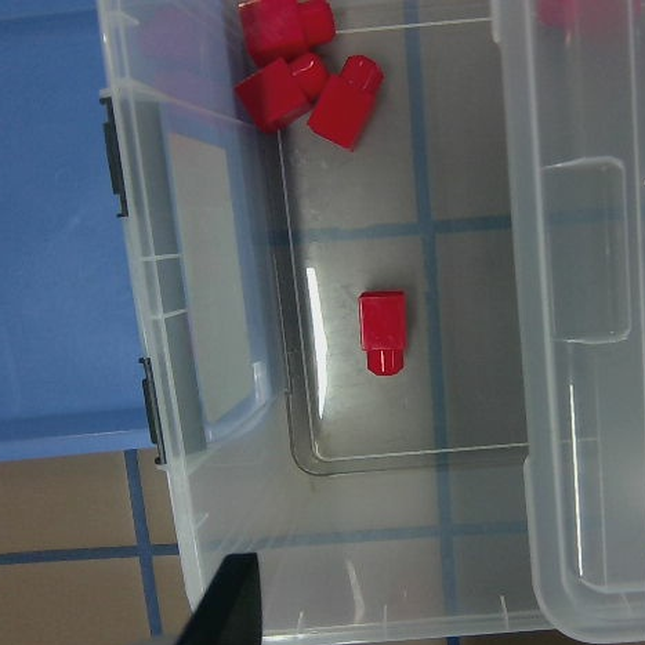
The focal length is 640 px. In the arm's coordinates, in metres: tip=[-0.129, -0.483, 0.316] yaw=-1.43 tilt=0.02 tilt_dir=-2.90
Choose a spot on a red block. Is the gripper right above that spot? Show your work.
Red block: pixel (380, 310)
Going straight down, the gripper lands at: (420, 355)
Gap right in the picture ≈ -0.027 m
Gap up in the picture ≈ 0.037 m
Picture right, in the arm's axes = (cos(yaw), sin(yaw)) = (cos(-1.43), sin(-1.43)) = (0.140, -0.990)
Picture up, in the arm's axes = (-sin(yaw), cos(yaw)) = (0.990, 0.140)
Move = gap right × picture right + gap up × picture up = -0.027 × (0.140, -0.990) + 0.037 × (0.990, 0.140) = (0.033, 0.032) m
Target = tip + move = (-0.129, -0.483) + (0.033, 0.032) = (-0.096, -0.451) m
Distance to move = √(0.033² + 0.032²) = 0.046 m
Lined up (within 0.02 m)? 0.046 ≥ 0.02, so no
